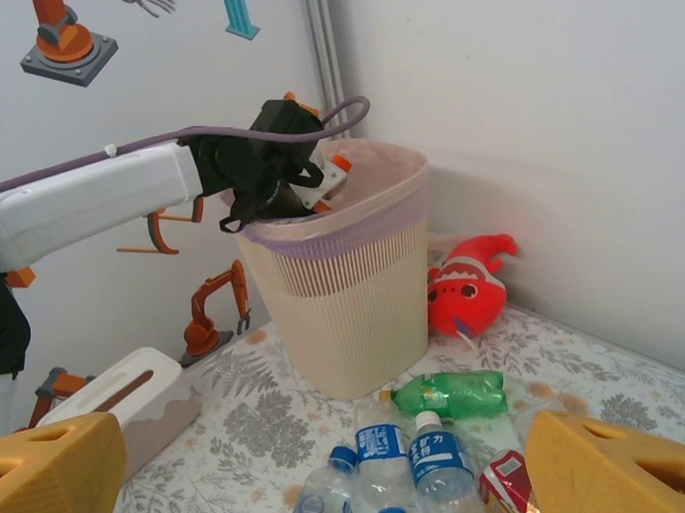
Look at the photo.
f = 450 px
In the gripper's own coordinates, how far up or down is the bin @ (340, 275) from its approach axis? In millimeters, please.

Down 161 millimeters.

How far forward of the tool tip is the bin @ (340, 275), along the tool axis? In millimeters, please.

About 394 millimeters.

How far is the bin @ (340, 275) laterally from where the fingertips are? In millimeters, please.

Right 20 millimeters.

